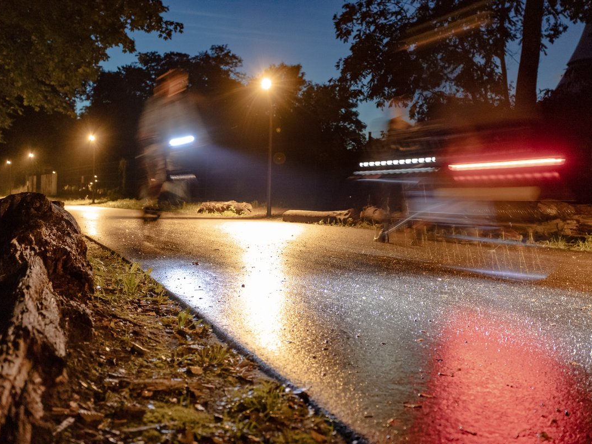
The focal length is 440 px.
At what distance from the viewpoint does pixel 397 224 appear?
12.1 m

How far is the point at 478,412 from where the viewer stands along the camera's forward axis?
265 centimetres

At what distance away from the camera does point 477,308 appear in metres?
4.89

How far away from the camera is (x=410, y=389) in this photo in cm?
290

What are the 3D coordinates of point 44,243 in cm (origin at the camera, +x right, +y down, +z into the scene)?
(-239, 20, 410)

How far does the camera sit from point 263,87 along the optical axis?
18.8 m

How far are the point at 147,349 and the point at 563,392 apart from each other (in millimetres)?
2922

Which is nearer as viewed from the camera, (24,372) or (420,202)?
(24,372)

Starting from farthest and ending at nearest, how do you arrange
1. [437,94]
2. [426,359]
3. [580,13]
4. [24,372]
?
1. [437,94]
2. [580,13]
3. [426,359]
4. [24,372]

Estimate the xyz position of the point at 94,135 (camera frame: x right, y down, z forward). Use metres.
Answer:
(-16.76, -7.23, 36.05)

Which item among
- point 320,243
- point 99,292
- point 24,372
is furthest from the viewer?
point 320,243

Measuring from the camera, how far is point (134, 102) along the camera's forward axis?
48.6 m

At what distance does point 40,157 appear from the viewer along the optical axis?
48.8 meters

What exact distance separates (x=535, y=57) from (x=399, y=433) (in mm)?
18130

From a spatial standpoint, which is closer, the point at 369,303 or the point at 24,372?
the point at 24,372

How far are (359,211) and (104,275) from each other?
12508 mm

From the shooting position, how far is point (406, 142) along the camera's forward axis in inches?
626

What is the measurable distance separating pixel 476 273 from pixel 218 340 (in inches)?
184

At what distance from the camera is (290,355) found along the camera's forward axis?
3.41 meters

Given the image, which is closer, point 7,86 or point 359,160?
point 7,86

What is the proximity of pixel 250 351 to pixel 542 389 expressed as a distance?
2.06 m

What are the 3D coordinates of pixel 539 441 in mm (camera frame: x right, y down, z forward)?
(1294, 1167, 2380)

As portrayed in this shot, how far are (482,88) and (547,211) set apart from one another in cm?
1319
